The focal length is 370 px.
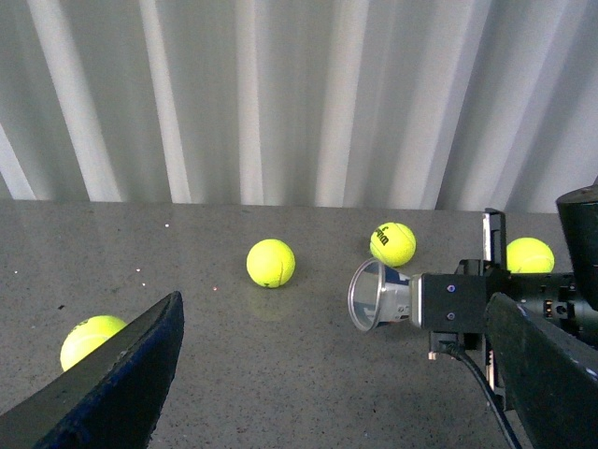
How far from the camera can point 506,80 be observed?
0.627 metres

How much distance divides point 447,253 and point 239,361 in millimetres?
394

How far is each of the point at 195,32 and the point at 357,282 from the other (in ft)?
1.567

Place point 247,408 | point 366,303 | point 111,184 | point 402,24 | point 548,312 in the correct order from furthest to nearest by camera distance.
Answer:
point 111,184 → point 402,24 → point 247,408 → point 366,303 → point 548,312

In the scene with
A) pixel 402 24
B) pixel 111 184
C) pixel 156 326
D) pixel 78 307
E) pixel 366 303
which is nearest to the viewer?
pixel 156 326

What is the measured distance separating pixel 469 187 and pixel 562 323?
21.34 inches

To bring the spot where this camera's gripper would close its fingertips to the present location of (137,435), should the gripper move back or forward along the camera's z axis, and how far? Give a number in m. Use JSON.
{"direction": "back", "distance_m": 0.023}

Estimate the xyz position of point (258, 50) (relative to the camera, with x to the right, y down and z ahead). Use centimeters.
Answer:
(-6.2, -27.6, 57.3)

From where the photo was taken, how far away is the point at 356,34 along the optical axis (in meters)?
0.570

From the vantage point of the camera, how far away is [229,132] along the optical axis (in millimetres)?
668

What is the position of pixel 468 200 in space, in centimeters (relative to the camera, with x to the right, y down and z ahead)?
(34.3, -6.0, 74.9)

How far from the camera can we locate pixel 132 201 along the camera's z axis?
74.3 cm

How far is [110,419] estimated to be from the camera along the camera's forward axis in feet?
0.227

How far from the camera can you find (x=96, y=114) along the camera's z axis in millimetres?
633

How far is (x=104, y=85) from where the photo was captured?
0.620 meters

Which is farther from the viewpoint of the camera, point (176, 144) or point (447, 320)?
point (176, 144)

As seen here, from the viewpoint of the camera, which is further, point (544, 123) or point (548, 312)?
point (544, 123)

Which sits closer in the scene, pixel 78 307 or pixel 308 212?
pixel 78 307

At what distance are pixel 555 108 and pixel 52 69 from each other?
2.813 feet

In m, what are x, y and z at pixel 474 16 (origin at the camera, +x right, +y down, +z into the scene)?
(0.264, -0.322, 0.556)

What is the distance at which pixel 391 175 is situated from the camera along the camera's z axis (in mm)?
726

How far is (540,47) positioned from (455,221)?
12.48 inches

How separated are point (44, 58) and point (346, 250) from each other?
22.88 inches

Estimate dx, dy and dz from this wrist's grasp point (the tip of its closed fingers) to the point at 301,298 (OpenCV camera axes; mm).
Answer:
(-5, 72, 410)

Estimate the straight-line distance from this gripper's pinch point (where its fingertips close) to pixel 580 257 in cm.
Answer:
20.3

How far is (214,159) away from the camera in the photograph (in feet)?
2.307

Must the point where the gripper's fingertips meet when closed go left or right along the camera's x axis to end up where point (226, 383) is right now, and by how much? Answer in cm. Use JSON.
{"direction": "left", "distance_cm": 8.5}
